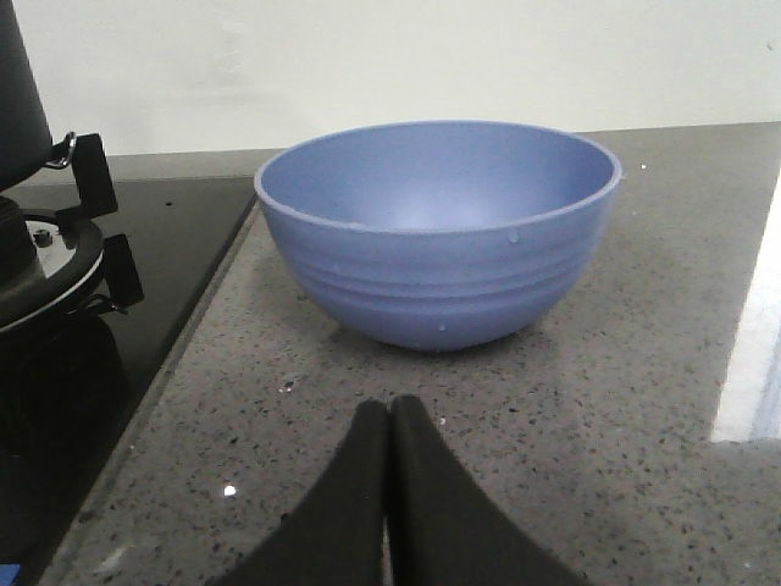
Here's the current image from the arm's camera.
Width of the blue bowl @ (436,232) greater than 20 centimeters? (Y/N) N
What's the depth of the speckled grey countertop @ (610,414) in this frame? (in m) 0.22 meters
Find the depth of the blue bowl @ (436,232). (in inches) 7 inches
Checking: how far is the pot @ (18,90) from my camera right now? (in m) 0.28 meters
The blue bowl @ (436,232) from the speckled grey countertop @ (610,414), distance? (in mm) 97 millimeters
